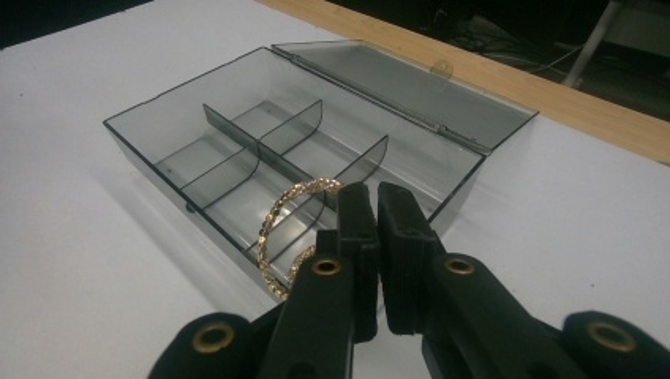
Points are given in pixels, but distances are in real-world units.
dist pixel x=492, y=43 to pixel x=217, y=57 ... 69.2 inches
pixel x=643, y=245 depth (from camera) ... 7.9 inches
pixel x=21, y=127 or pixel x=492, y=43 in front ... pixel x=21, y=127
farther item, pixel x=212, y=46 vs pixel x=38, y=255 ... pixel x=212, y=46
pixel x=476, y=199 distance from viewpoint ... 8.8 inches
